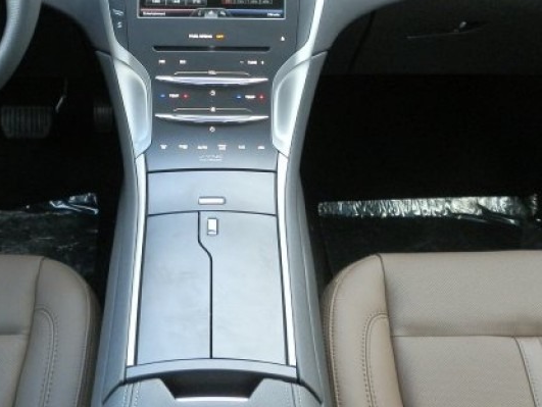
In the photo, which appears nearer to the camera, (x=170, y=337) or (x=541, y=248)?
(x=170, y=337)

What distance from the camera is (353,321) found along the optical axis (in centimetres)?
121

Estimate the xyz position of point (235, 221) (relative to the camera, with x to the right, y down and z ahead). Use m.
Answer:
(-0.06, 0.03, 1.25)

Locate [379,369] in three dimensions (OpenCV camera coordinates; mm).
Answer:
(151, 232, 1181)

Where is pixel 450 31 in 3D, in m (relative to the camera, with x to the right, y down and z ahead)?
(0.35, -0.34, 1.60)

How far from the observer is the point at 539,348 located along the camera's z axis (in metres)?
1.24

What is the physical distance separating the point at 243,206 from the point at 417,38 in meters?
0.58

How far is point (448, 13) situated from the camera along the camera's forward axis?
4.96 feet

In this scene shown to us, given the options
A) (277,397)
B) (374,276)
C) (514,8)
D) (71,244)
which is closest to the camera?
(277,397)

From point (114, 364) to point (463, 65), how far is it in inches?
40.9

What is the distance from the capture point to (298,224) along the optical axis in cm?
130

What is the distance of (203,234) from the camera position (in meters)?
1.23

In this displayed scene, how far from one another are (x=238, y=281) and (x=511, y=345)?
42 cm

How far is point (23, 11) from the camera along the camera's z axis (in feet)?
3.51

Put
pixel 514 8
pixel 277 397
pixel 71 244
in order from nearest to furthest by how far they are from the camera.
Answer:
pixel 277 397 < pixel 514 8 < pixel 71 244

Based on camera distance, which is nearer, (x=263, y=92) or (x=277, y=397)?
(x=277, y=397)

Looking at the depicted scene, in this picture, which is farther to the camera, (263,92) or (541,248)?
(541,248)

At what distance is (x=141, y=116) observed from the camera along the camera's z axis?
53.4 inches

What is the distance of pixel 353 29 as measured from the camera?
1512mm

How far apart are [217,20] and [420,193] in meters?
1.02

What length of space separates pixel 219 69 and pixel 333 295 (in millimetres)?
412

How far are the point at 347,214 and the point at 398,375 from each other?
967 millimetres

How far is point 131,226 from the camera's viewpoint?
4.17ft
